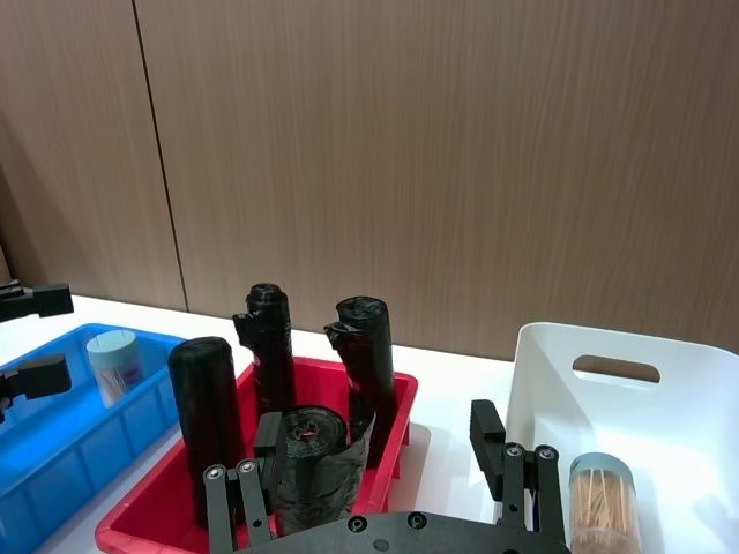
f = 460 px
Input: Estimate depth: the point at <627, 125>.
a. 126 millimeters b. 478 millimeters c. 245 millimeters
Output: b. 478 millimeters
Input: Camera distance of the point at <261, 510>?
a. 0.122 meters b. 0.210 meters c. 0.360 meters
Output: a. 0.122 meters
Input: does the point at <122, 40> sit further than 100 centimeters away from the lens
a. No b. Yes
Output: a. No
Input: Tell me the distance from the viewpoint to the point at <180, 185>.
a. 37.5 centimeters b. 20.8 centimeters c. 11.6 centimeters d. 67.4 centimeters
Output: d. 67.4 centimeters
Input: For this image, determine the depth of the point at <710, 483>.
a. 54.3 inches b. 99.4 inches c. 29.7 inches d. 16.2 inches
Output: d. 16.2 inches
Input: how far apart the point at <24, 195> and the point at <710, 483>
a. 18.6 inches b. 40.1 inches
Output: b. 40.1 inches
